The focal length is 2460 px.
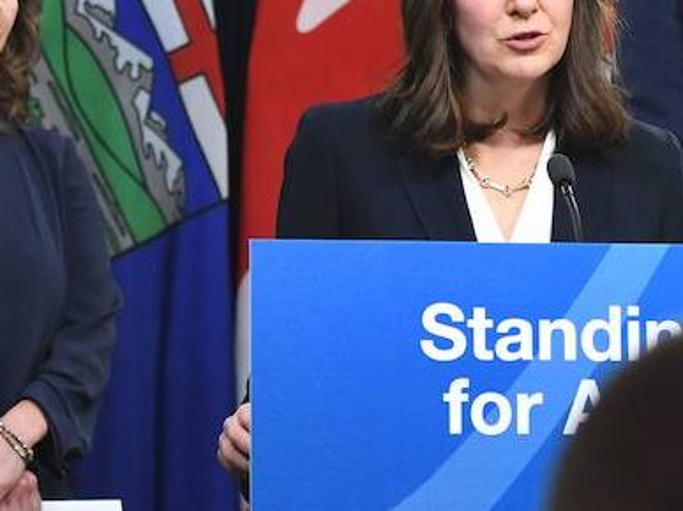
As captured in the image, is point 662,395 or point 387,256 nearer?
point 662,395

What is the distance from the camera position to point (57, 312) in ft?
13.4

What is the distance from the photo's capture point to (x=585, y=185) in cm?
305

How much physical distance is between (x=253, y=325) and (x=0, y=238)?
1536mm

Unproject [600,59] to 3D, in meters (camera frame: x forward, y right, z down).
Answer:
(3.19, 0.34, -0.26)

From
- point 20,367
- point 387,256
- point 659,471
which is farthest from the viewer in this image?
point 20,367

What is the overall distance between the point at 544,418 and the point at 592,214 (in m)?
0.56

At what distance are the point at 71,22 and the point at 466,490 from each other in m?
2.86

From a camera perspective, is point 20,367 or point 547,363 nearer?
point 547,363

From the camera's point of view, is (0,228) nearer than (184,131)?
Yes

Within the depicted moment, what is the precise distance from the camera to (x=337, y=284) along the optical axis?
252 cm

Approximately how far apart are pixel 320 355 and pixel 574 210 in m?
0.42

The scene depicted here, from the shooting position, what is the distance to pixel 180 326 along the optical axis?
207 inches

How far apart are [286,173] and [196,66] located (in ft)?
7.16

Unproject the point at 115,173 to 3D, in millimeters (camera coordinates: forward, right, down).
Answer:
(5176, -473, -173)

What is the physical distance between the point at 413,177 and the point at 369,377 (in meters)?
0.57

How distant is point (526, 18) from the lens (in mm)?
3124

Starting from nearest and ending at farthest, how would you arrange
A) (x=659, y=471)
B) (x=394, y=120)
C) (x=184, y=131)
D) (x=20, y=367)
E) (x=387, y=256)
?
1. (x=659, y=471)
2. (x=387, y=256)
3. (x=394, y=120)
4. (x=20, y=367)
5. (x=184, y=131)

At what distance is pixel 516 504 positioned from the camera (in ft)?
8.26

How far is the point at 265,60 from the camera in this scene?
17.5 feet

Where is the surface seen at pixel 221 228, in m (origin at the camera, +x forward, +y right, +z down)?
(5.26, -0.26, -0.06)

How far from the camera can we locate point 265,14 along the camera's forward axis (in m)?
5.33

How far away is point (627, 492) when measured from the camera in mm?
1048
